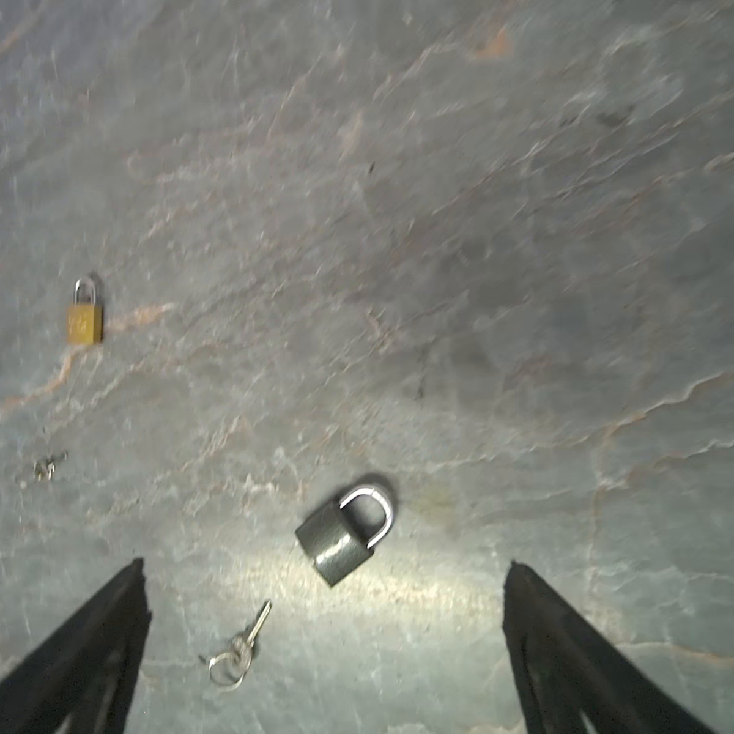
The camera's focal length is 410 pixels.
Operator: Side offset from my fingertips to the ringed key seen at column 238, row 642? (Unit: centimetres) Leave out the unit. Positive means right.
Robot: -4.7
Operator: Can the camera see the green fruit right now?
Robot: No.
